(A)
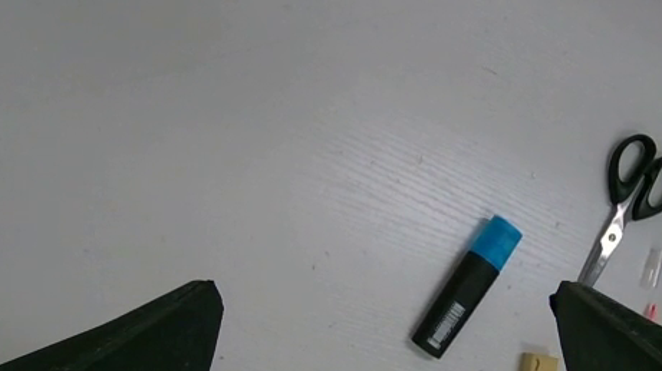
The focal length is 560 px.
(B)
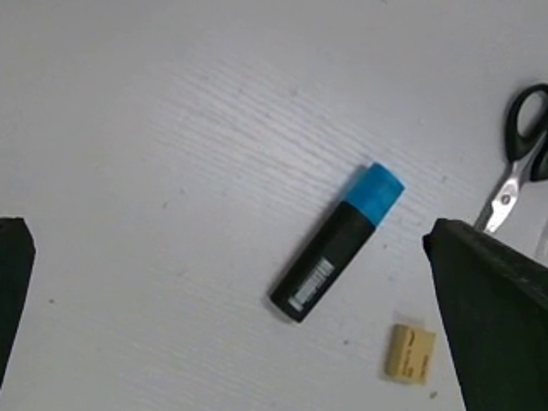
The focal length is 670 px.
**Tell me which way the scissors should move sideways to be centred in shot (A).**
Left

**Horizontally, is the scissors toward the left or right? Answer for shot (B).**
Right

